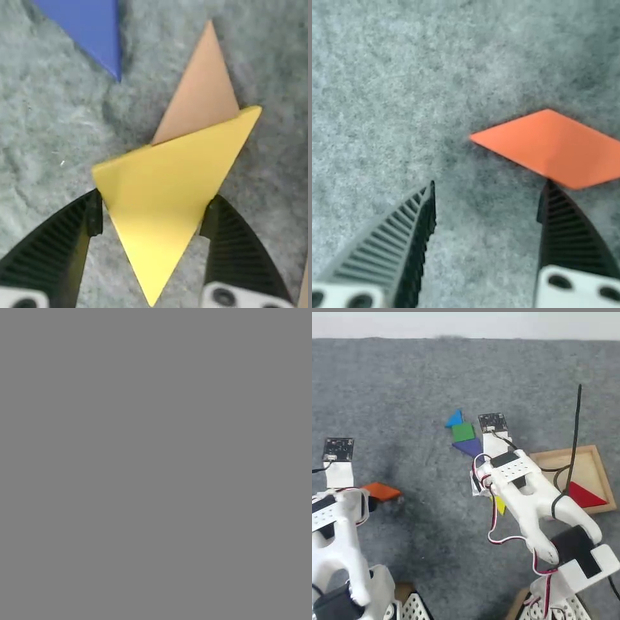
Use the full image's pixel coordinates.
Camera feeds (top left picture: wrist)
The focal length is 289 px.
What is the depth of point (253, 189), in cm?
12.2
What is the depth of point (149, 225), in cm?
11.9
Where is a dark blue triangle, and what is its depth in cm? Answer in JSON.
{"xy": [86, 26], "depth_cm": 10.3}
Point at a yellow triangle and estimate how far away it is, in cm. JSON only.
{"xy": [172, 174], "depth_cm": 11.3}
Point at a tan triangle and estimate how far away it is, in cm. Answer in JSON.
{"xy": [201, 90], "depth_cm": 10.9}
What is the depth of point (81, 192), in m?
0.129
